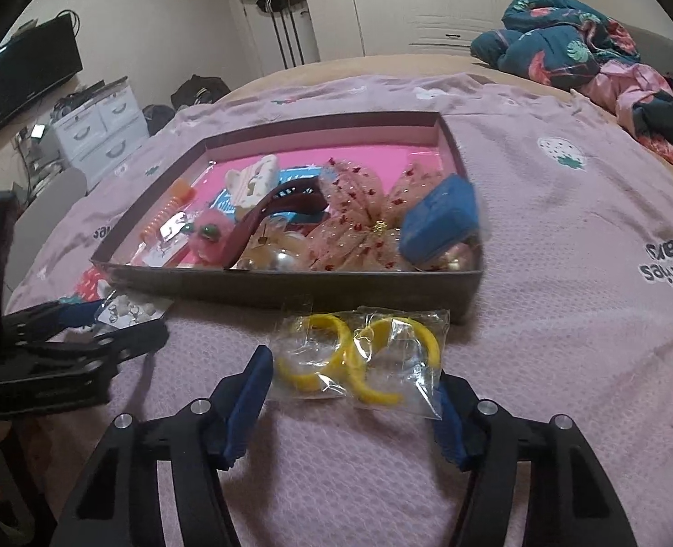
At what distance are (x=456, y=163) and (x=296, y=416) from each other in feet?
0.65

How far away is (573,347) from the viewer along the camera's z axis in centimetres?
10.0

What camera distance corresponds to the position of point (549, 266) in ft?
0.45

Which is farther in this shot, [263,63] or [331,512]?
[263,63]

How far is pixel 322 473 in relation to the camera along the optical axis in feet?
0.31

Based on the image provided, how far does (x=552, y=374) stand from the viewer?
96 millimetres

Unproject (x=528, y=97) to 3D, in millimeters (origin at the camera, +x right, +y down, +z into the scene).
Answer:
(388, -366, 387)

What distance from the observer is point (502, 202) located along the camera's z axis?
18.1cm

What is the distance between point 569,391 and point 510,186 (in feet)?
0.55

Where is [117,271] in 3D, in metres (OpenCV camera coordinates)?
(-0.174, -0.003, 0.173)

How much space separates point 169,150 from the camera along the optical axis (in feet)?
1.43

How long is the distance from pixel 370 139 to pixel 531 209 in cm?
18.6

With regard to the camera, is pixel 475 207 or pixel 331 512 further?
pixel 475 207

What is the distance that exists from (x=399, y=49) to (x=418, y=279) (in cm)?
264.0

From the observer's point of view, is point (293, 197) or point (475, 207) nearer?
point (475, 207)

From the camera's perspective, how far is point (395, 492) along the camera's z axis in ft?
0.27

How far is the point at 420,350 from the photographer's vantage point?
102 mm

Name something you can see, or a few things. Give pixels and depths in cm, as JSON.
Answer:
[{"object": "yielding pink strawberry-print bedspread", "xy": [574, 265], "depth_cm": 13.3}]
